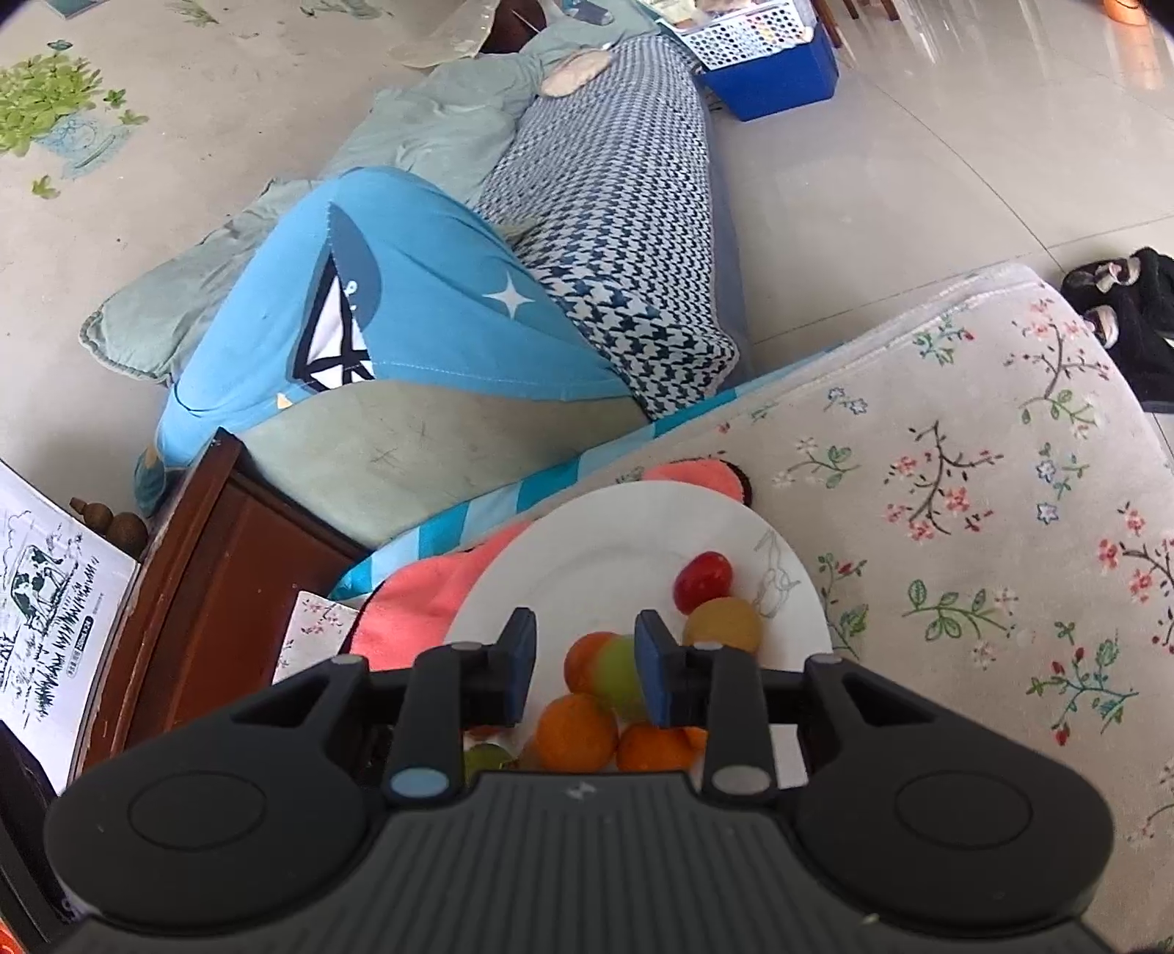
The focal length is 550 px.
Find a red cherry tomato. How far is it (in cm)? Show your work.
Location: (703, 580)
Opposite edges: (673, 594), (732, 567)
Apparent size = √((732 - 673)² + (594 - 567)²) = 65 px
True size ≈ 2.6 cm
Distance = focal length × true size / apparent size = 550 × 2.6 / 65 = 22.0 cm
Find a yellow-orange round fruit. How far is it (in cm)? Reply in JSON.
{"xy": [723, 624], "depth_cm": 18.6}
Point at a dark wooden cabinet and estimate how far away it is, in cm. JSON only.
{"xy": [213, 572], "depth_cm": 38.2}
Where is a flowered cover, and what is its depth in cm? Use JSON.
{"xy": [954, 469], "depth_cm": 18.7}
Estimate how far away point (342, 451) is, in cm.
40.1
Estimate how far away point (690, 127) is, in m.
0.918
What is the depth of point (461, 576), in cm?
32.0
